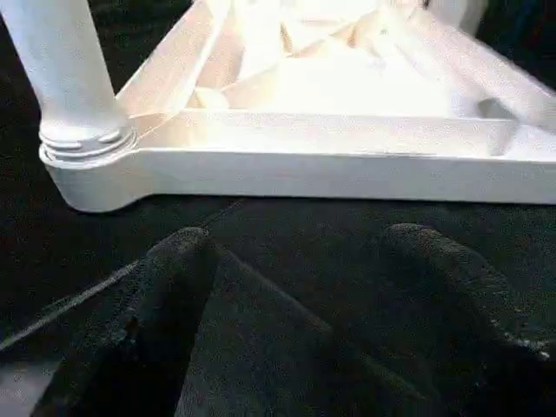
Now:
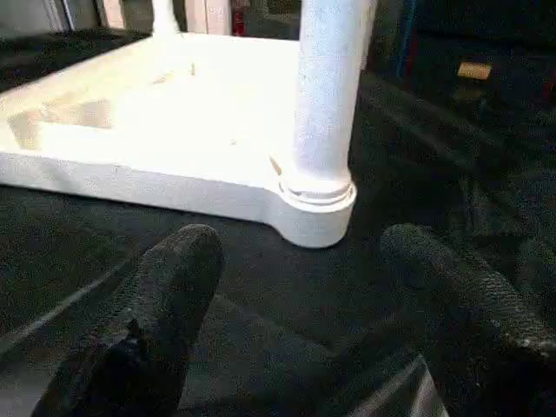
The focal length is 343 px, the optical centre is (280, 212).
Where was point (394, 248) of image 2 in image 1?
on the gripper
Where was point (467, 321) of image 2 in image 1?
on the gripper
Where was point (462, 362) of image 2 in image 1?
on the gripper
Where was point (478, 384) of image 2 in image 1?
on the gripper
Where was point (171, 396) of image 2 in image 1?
on the gripper
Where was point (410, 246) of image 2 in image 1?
on the gripper
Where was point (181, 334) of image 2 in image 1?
on the gripper
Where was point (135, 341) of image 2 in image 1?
on the gripper
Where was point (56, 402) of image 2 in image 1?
on the gripper
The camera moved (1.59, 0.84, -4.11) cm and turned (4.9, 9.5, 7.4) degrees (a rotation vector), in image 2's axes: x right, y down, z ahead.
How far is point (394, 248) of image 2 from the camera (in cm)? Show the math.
In image 1: it moves with the camera, so can't triangulate
Estimated depth ≈ 9.6 cm
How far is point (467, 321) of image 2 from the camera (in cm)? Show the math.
In image 1: it moves with the camera, so can't triangulate
Estimated depth ≈ 7.0 cm
